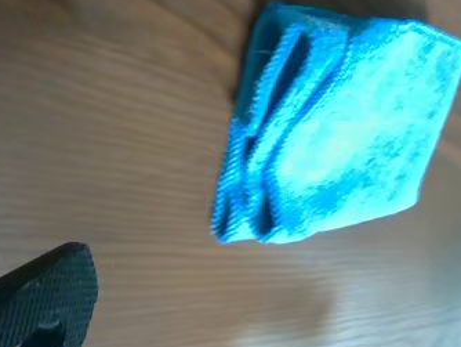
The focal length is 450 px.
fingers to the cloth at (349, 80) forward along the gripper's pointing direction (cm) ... 11
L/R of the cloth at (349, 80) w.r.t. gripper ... right
